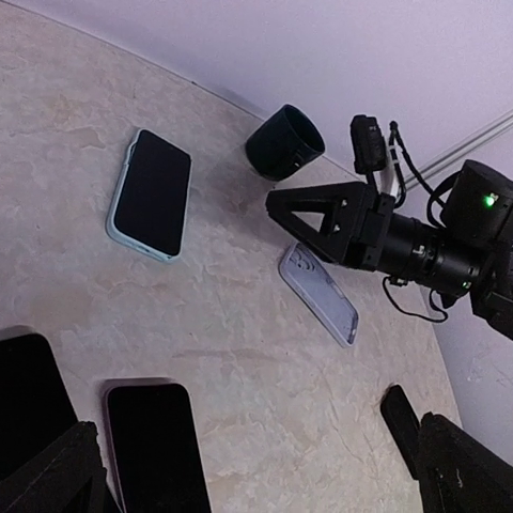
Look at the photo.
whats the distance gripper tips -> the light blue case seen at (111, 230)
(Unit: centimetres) Close to 25.6 centimetres.
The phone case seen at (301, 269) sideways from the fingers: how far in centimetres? For the phone case seen at (301, 269): 6.3 centimetres to the right.
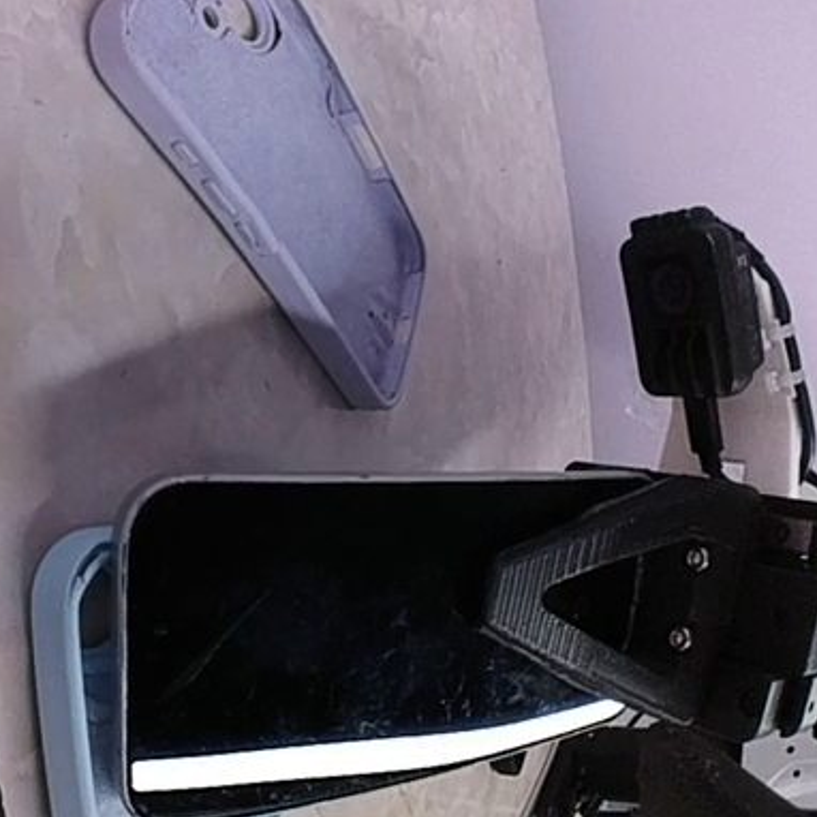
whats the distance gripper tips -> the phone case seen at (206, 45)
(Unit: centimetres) Close to 16.4 centimetres.
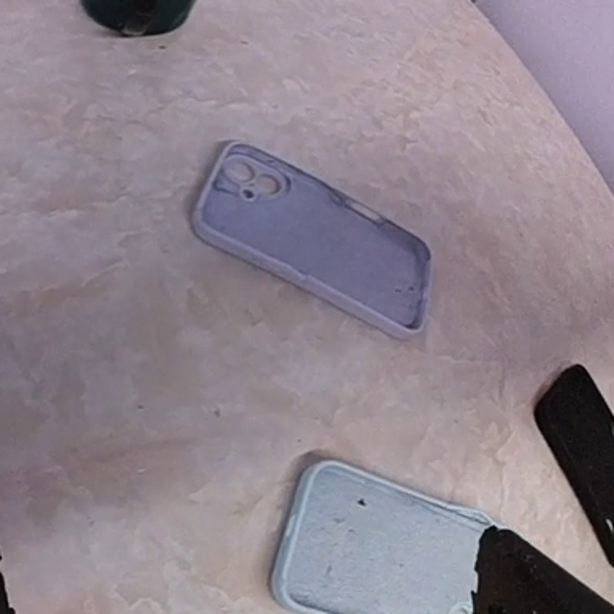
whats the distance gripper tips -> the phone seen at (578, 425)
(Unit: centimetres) Close to 34.9 centimetres.
